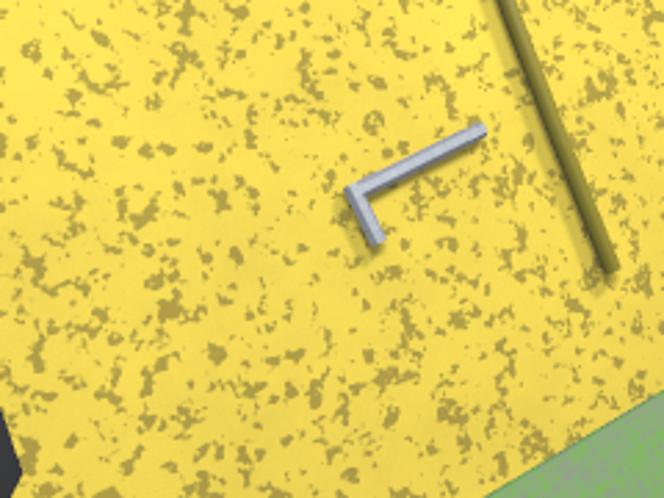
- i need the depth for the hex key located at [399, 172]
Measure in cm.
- 29.2 centimeters
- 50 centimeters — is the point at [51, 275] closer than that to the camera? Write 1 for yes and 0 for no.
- 1
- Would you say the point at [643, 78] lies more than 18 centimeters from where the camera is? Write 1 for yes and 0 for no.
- 1
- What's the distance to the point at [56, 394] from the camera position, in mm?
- 267 millimeters
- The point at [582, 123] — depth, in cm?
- 31.6 centimeters
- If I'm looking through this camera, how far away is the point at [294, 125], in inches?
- 11.4 inches
